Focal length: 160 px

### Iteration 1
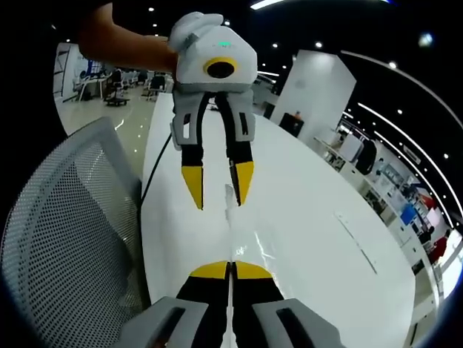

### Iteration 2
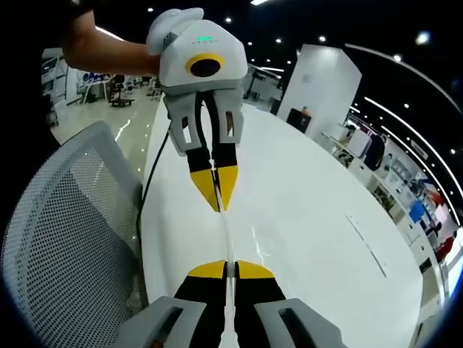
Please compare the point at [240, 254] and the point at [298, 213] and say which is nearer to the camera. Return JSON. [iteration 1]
{"result": "point at [240, 254]"}
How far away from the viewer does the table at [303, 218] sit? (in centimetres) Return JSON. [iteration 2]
{"result_cm": 35.6}
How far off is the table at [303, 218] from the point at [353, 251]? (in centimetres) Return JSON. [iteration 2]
{"result_cm": 19.1}
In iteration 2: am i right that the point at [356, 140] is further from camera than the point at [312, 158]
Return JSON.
{"result": true}
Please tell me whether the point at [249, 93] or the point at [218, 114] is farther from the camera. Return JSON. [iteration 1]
{"result": "point at [218, 114]"}
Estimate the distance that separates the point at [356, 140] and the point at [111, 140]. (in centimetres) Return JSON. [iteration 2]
{"result_cm": 241.5}
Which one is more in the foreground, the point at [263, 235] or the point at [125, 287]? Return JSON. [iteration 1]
{"result": "point at [125, 287]"}
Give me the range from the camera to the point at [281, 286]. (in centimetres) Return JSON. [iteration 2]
{"result_cm": 19.7}
